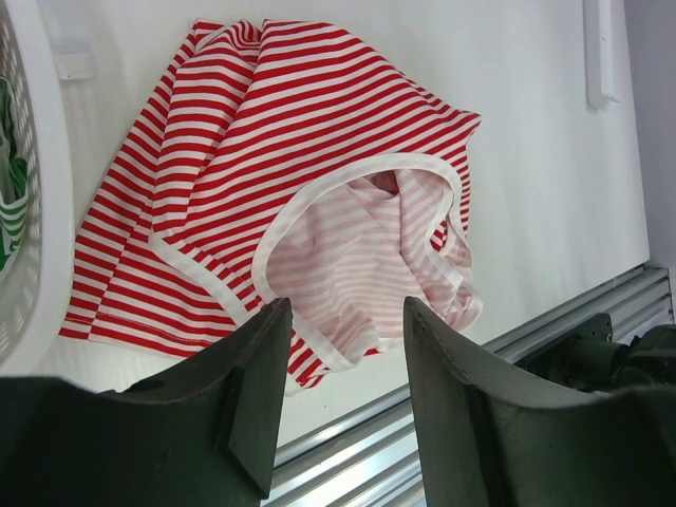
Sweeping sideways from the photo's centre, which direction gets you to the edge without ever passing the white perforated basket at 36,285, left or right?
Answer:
right
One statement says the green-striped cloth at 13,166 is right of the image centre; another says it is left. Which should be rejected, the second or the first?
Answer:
the first
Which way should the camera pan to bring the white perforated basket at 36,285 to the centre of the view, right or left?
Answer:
left
